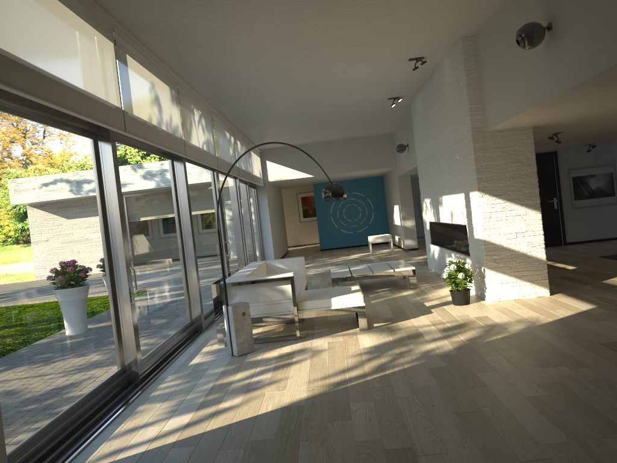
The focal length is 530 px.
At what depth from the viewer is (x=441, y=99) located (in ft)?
24.2

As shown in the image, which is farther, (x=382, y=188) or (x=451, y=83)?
(x=382, y=188)

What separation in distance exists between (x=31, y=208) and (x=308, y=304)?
288 centimetres

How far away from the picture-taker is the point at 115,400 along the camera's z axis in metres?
4.05

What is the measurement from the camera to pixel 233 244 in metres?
9.12

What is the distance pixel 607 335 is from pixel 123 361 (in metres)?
3.97

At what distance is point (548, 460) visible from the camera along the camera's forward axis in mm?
2453

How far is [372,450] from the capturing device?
9.04ft

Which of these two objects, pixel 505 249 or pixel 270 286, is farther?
pixel 505 249

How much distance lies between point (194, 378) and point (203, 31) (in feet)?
10.3

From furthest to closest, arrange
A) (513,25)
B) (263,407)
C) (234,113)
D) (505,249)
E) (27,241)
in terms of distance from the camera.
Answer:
(234,113), (505,249), (513,25), (263,407), (27,241)

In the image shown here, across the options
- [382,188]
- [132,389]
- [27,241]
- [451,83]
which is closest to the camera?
[27,241]

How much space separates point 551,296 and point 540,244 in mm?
603

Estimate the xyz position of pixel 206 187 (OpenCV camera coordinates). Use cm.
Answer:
(-144, -52, 754)

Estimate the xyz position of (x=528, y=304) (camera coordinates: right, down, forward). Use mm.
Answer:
(2401, 866, 5824)

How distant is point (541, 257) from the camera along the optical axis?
241 inches

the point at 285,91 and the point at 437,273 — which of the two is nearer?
the point at 285,91

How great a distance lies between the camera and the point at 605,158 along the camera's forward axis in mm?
10955

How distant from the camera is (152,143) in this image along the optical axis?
510 cm

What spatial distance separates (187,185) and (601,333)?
14.8ft

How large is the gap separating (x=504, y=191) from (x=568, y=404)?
3.46 m

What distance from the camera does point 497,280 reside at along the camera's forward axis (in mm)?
6137

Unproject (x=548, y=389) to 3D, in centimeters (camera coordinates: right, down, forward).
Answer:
(148, 102, 331)
